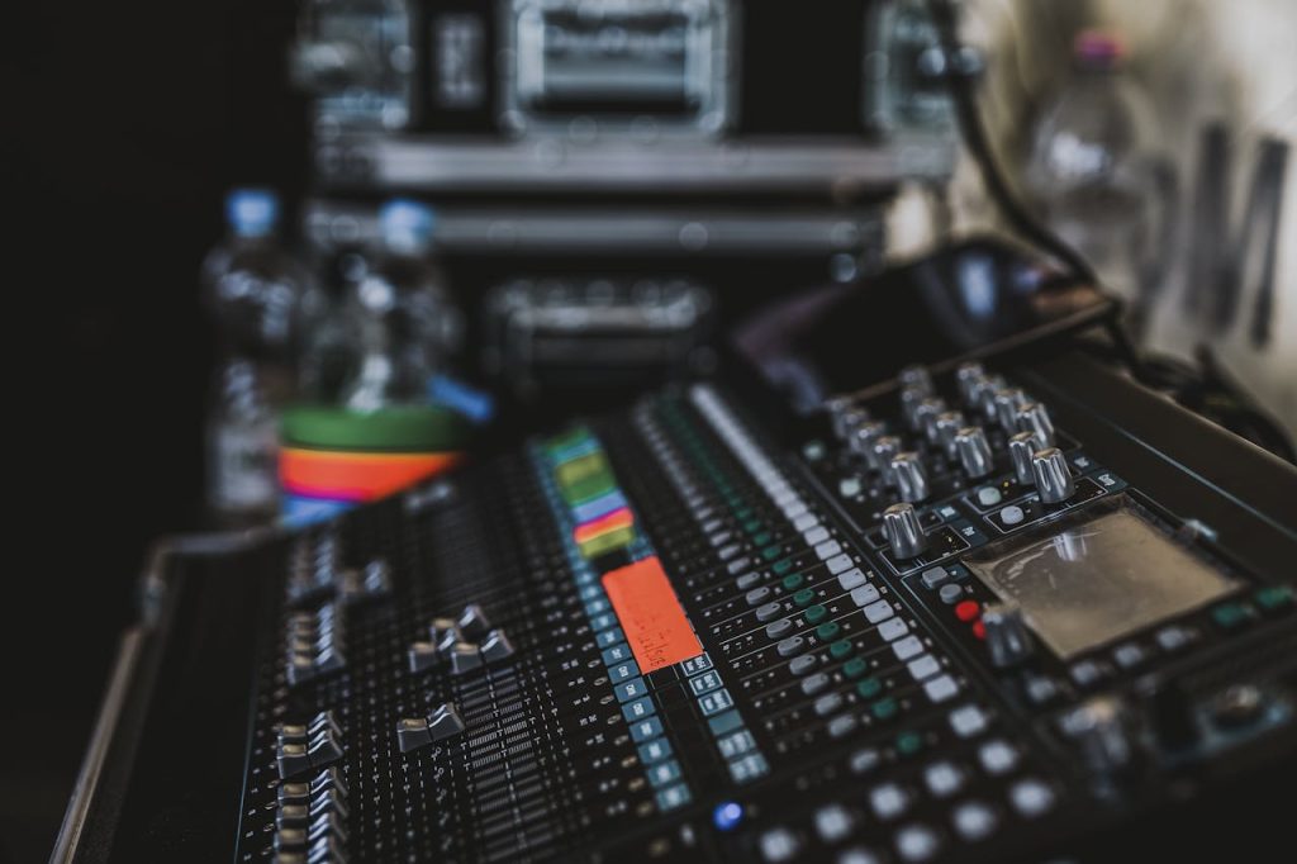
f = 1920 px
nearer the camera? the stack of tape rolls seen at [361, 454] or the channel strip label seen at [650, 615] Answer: The channel strip label.
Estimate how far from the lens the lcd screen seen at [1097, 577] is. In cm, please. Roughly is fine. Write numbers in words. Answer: Sixty-eight centimetres.
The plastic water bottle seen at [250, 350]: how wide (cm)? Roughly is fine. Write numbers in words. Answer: Six centimetres.
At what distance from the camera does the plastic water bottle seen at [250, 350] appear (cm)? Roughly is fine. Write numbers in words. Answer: One hundred forty-nine centimetres.
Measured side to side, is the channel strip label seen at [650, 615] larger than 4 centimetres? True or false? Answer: False.
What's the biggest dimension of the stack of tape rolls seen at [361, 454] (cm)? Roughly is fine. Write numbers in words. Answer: Eleven centimetres.
